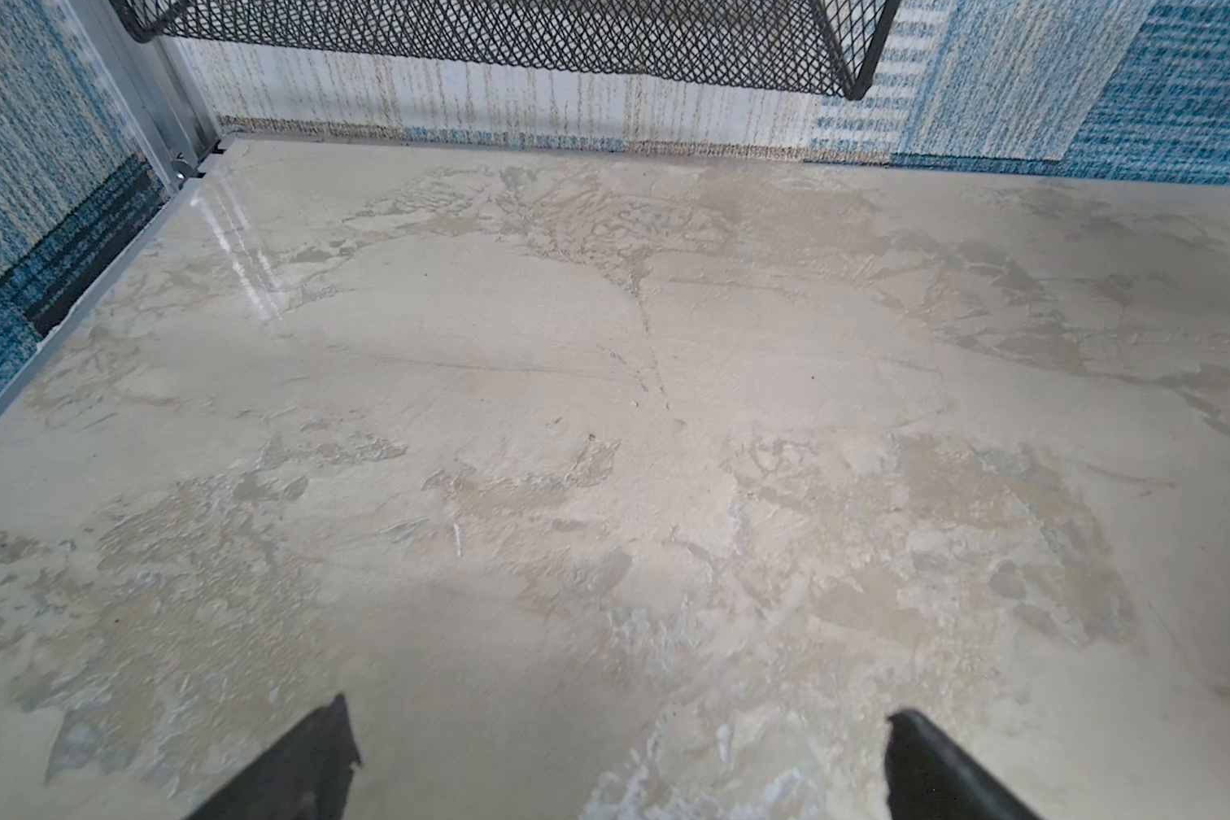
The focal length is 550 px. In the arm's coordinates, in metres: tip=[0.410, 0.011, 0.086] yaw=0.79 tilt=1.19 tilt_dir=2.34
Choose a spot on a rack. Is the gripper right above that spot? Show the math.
Rack: at (634, 19)
Where the gripper would land: (601, 818)
Gap right in the picture ~ 0.014 m
Gap up in the picture ~ 0.349 m
Picture right, in the arm's axes = (cos(yaw), sin(yaw)) = (cos(0.79), sin(0.79)) = (0.704, 0.710)
Picture up, in the arm's axes = (-sin(yaw), cos(yaw)) = (-0.710, 0.704)
Move = gap right * picture right + gap up * picture up = 0.014 * (0.704, 0.710) + 0.349 * (-0.710, 0.704) = (-0.238, 0.256) m
Goal = tip + move = (0.410, 0.011) + (-0.238, 0.256) = (0.172, 0.267) m
Distance to move = sqrt((-0.238)**2 + 0.256**2) = 0.350 m
Lined up (within 0.02 m)? 0.350 >= 0.02, so no
